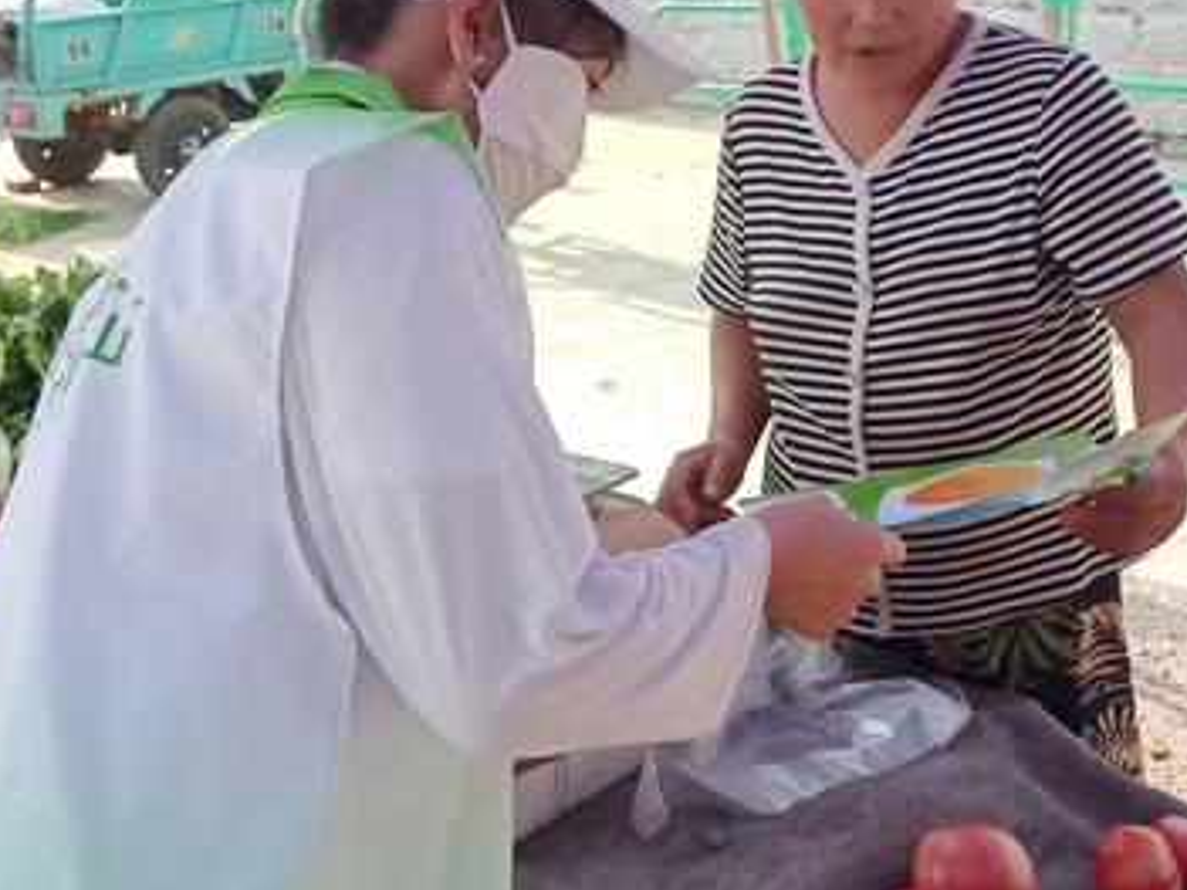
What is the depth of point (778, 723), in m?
1.673
